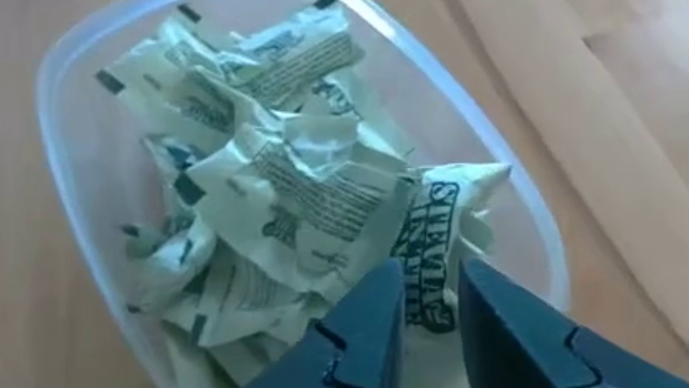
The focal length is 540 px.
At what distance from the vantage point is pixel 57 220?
0.184 m

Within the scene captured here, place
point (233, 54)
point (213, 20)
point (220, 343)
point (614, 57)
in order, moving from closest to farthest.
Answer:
1. point (220, 343)
2. point (233, 54)
3. point (213, 20)
4. point (614, 57)

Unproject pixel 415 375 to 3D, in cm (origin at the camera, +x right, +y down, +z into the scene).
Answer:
(1.5, 3.7, 10.9)

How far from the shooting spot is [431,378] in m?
0.109

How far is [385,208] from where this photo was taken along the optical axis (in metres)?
0.113

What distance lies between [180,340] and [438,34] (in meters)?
0.151

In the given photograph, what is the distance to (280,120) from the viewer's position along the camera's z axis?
12.8 cm

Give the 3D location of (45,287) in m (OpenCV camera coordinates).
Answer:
(-0.091, 0.029, 0.173)

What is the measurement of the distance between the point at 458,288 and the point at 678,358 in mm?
88

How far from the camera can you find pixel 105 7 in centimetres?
22.8

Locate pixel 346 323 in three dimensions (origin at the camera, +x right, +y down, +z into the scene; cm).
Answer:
(0.1, 1.8, 7.6)

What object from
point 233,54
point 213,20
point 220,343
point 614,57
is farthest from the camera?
point 614,57

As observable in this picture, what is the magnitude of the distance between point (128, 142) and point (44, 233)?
0.129ft

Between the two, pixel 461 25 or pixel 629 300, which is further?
pixel 461 25

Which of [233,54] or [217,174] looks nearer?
[217,174]

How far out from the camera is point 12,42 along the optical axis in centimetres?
22.3

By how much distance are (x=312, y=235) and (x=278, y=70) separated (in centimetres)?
5.2

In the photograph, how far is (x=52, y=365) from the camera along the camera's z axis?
6.38 inches

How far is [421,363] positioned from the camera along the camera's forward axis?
108 mm

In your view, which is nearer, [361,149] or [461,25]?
[361,149]

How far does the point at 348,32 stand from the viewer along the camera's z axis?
6.04 inches

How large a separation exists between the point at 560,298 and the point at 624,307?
20 millimetres
